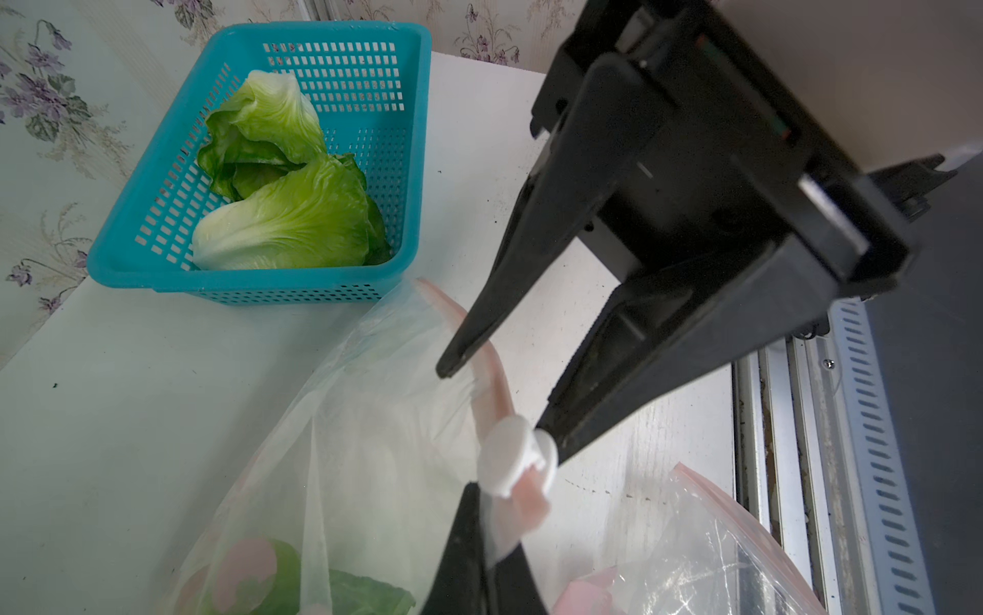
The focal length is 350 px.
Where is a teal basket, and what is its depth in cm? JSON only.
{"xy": [360, 65], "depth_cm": 45.5}
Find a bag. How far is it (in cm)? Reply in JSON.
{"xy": [718, 567], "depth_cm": 27.2}
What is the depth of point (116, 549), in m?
0.28
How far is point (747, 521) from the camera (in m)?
0.29
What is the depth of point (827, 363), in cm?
35.2
